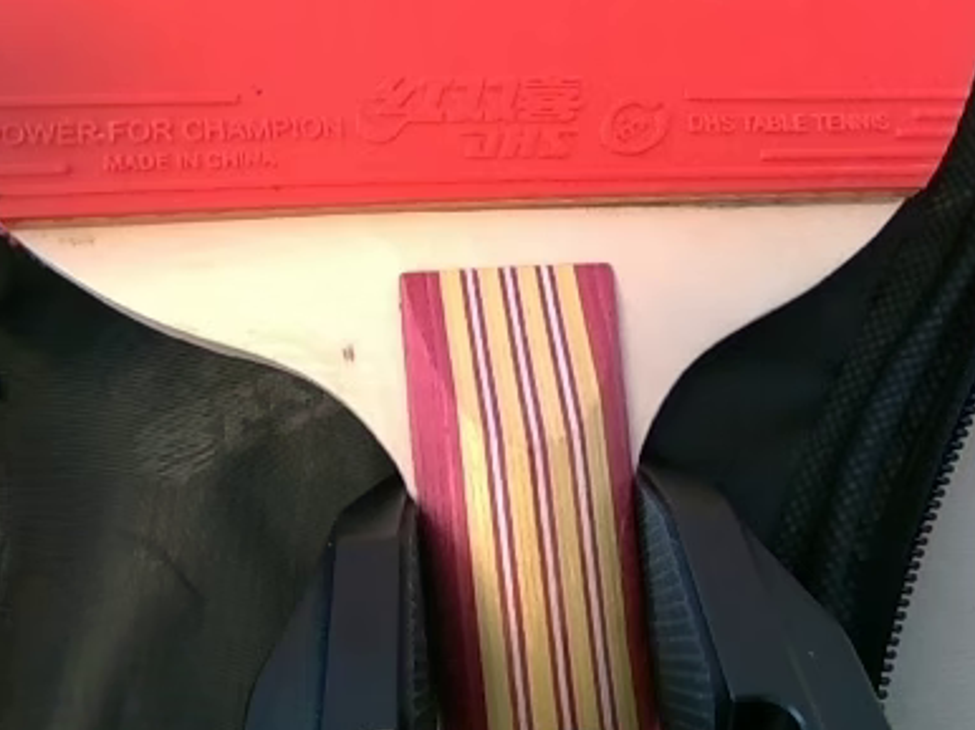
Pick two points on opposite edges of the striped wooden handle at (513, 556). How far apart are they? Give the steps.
Physical size ≈ 2.3 cm
Edges: (433, 565), (634, 545)
Size in the image = √((634 - 433)² + (565 - 545)²) = 202 px
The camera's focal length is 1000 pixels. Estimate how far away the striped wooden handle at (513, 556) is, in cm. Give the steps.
Depth = focal length · physical size / size in the image = 1000 · 2.3 / 202 = 11.4 cm
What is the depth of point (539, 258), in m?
0.119
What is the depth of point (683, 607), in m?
0.097
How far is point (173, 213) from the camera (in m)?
0.115
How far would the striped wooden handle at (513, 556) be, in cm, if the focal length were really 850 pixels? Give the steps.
Depth = focal length · physical size / size in the image = 850 · 2.3 / 202 = 9.7 cm
